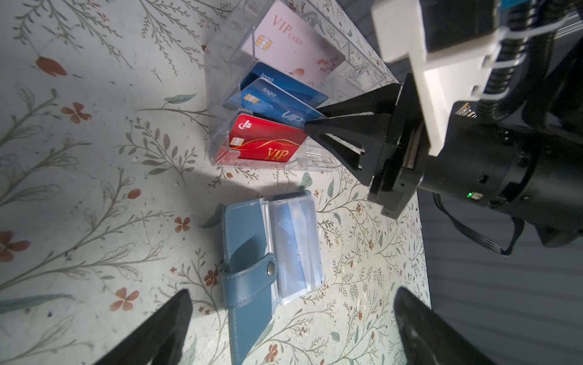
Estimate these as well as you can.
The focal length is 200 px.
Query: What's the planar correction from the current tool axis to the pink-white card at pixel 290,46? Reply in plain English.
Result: Move 0.1 centimeters to the right and 10.5 centimeters up.
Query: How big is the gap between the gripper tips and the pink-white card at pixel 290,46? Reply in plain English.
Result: I estimate 16.5 centimeters.
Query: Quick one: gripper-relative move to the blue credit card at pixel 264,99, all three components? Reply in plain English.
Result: 2.0 centimeters to the left, 7.0 centimeters up and 11.6 centimeters forward.
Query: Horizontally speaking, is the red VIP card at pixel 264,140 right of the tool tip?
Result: No
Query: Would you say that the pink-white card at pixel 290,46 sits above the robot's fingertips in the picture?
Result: Yes.
